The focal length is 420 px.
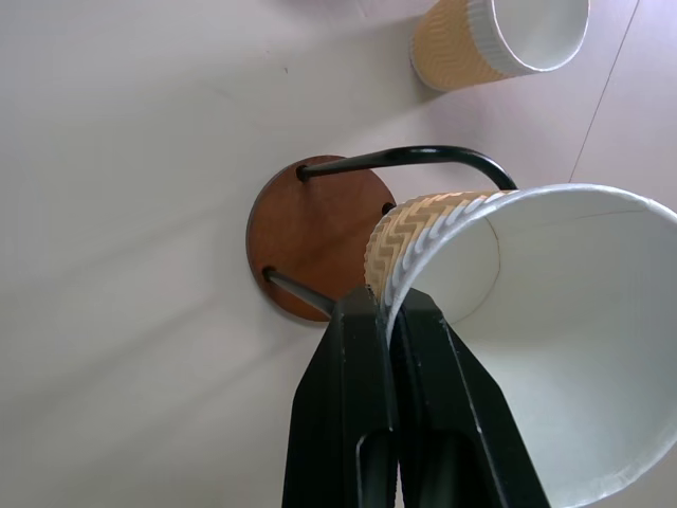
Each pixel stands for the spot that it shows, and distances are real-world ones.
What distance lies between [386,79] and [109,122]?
0.178m

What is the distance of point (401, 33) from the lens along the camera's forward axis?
0.952ft

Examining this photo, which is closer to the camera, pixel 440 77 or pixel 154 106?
pixel 154 106

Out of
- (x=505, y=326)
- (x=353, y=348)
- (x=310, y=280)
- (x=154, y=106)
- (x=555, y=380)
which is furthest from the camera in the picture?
(x=310, y=280)

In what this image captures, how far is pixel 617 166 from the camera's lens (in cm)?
40.4

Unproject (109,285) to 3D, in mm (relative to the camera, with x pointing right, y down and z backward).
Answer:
(-121, 17, -224)

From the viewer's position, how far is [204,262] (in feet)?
0.804

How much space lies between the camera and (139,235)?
229 mm

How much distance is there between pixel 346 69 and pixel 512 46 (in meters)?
0.104

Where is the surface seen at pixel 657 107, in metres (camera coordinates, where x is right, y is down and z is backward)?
(0.333, -0.151, -0.424)

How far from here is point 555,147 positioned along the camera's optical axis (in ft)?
1.188

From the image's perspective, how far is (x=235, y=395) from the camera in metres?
0.262

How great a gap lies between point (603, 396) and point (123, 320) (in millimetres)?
222

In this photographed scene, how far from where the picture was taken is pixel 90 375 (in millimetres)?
223

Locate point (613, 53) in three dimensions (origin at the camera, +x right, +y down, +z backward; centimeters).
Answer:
(25.9, -18.6, -38.1)

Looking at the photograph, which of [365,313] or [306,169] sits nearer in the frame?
[365,313]

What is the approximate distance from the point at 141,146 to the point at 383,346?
20.6cm

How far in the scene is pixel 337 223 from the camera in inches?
10.73

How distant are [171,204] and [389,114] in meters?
0.160

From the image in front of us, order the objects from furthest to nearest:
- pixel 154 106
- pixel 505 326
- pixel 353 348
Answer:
pixel 154 106 > pixel 505 326 > pixel 353 348

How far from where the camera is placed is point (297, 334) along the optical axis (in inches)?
10.91

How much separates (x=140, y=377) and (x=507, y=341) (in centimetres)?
19.9

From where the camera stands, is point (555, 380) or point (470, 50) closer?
point (555, 380)
